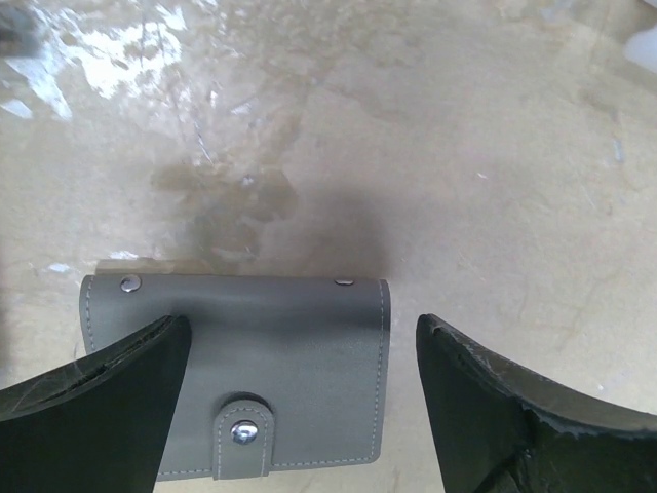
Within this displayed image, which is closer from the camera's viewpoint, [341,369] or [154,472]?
[154,472]

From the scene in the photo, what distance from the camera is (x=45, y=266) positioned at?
5.93 inches

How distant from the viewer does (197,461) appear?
15.3 centimetres

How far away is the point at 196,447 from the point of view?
15.2 cm

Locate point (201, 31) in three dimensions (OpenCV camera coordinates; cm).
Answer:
(-3.8, -6.5, 13.3)

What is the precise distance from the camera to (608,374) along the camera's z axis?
0.200 metres

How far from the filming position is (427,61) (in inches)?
5.67

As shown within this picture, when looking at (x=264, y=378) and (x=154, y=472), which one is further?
(x=264, y=378)

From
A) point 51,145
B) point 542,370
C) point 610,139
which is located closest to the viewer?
point 51,145

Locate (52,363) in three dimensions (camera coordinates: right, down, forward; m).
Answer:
(-0.104, 0.044, 0.164)

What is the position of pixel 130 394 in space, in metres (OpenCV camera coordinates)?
(-0.046, 0.035, 0.102)

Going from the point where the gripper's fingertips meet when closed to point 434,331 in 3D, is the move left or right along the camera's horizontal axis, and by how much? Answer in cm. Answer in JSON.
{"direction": "right", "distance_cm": 4.0}

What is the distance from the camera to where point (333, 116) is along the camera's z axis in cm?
14.6

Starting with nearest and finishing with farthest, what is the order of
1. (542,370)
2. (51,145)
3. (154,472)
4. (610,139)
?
1. (154,472)
2. (51,145)
3. (610,139)
4. (542,370)

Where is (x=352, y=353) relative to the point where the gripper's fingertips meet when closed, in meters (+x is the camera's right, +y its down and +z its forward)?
(0.017, 0.010, 0.002)

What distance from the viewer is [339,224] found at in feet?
0.522

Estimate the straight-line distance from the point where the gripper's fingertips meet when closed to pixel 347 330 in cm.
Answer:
1.6

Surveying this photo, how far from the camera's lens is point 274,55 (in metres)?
0.138

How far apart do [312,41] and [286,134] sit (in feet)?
0.096

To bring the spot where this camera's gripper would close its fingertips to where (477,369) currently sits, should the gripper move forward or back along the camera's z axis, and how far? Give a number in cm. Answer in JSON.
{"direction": "back", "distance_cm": 5.2}

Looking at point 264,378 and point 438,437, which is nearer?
point 438,437

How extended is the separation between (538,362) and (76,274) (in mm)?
189

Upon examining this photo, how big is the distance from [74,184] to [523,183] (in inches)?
6.14

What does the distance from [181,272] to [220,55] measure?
0.243 feet

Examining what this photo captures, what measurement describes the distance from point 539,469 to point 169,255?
129mm

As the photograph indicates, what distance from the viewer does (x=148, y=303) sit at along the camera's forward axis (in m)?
0.138

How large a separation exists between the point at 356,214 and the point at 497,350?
8.8 cm
